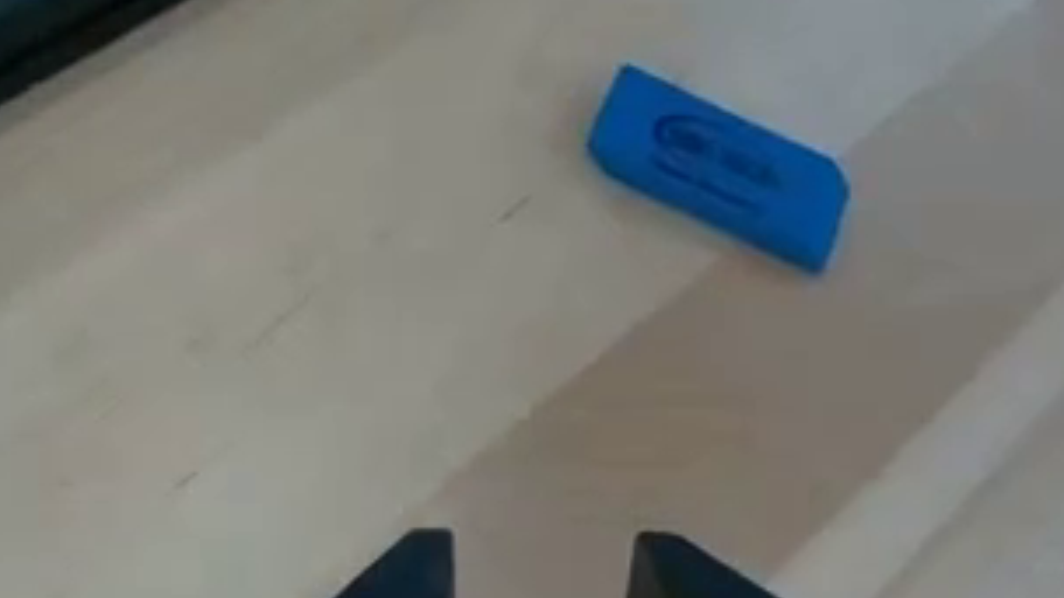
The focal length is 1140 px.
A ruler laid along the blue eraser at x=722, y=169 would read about 0.05 m.
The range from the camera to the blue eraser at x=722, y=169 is 0.21 m.
